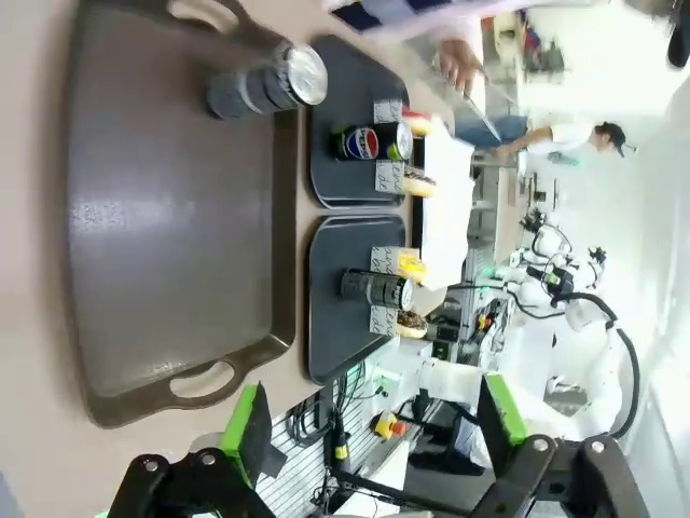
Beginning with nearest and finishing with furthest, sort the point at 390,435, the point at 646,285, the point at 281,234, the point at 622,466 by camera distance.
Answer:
the point at 622,466, the point at 281,234, the point at 390,435, the point at 646,285

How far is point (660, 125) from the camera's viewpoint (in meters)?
2.83

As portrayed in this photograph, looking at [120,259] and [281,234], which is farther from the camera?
[281,234]

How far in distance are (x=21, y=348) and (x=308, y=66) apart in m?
0.33

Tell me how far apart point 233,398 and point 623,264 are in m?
4.46

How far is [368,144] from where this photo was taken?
511 millimetres

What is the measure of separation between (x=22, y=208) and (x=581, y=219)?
4.50 metres

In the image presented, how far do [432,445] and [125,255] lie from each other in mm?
3620

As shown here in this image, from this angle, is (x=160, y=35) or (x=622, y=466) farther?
(x=160, y=35)

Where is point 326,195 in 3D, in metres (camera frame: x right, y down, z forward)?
(-0.027, -0.098, 0.558)

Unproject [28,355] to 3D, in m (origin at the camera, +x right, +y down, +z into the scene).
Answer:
(-0.248, 0.072, 0.229)

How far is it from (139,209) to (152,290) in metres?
0.08

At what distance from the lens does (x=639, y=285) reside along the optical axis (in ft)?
11.37

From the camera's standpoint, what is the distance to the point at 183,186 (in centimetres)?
35.1

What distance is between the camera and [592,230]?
12.031ft

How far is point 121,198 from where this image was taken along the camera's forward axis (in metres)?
0.29

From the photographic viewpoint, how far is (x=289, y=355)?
52.2 centimetres

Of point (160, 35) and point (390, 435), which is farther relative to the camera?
point (390, 435)

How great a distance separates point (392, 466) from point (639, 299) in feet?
12.51

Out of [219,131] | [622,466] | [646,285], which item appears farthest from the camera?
[646,285]

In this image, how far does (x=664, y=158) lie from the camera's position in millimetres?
2909

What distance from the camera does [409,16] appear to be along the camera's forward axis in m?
0.62

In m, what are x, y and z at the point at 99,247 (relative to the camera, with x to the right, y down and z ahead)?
(-0.204, -0.014, 0.282)
